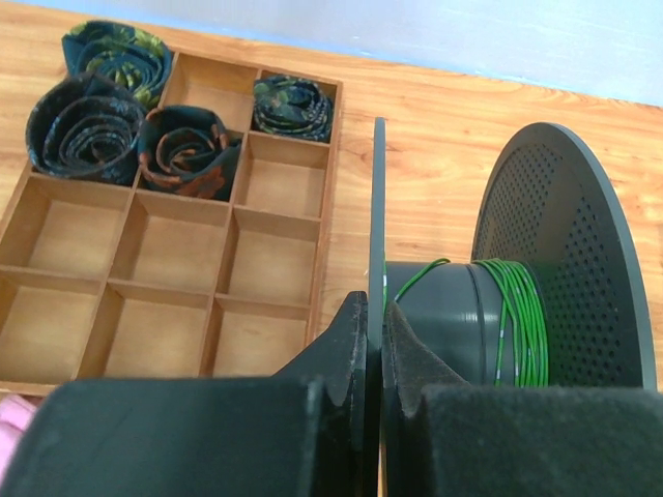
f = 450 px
Input: Report the depth value at the spot at (162, 314).
Output: 41.5 cm.
Input: What depth would a depth sensor at the camera report for the dark grey spool near (563, 238)?
Output: 13.8 cm.
Input: Tell me the distance from the camera to the spot at (0, 303).
Output: 38.9 cm.
Input: how far is it the spot at (162, 314) to the dark grey spool near (563, 238)
Output: 36.2 cm.
Input: Which is further into the scene, the spot at (151, 145) or the spot at (649, 114)?
Output: The spot at (649, 114).
Input: Determine whether the spot at (181, 308) is positioned at a distance of less than 60 cm from the camera. (yes/no)
Output: Yes.
Input: What distance is the spot at (435, 360) from the camera at?
Output: 9.0 cm.
